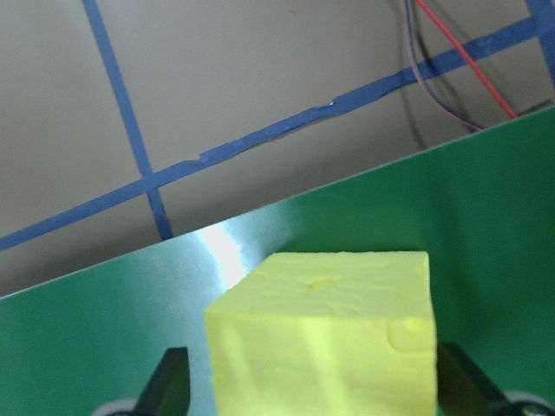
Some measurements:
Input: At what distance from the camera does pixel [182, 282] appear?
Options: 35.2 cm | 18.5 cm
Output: 18.5 cm
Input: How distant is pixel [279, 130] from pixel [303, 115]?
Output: 1.6 cm
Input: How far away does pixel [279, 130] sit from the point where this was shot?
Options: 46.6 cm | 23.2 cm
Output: 23.2 cm
